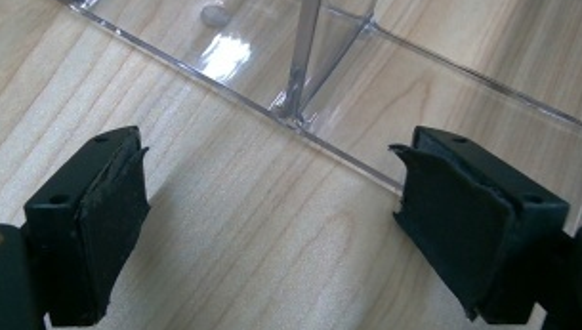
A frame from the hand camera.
> For the spot at pixel (41, 73) and the spot at pixel (48, 189), how much farther from the camera is the first, in cm? No need to be exact. Leave out the unit.
5
> For the spot at pixel (2, 37) and the spot at pixel (479, 212), how much farther from the camera is the first, in cm? No need to be exact. Leave out the unit.
5
> Can you tell how far the spot at pixel (132, 50) is from the camera, in cm? No need to be exact. Leave out the unit.
12
